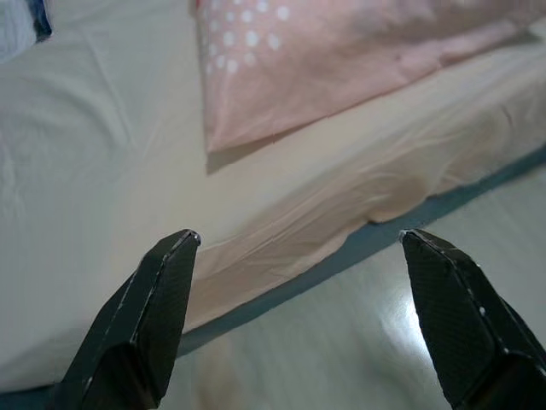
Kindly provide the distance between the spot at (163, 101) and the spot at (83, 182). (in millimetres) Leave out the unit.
185
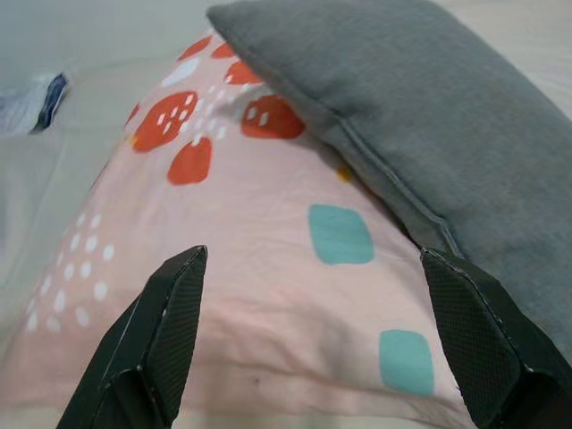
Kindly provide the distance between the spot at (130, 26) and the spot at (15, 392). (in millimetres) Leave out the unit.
776
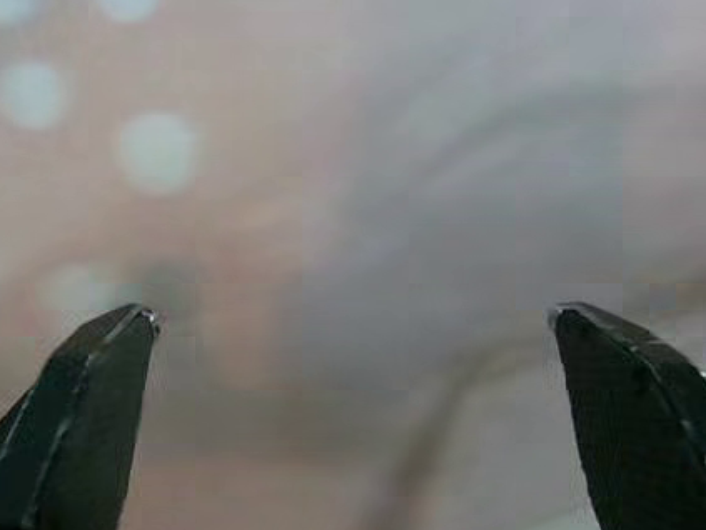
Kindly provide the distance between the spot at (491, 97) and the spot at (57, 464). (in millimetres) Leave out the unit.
86
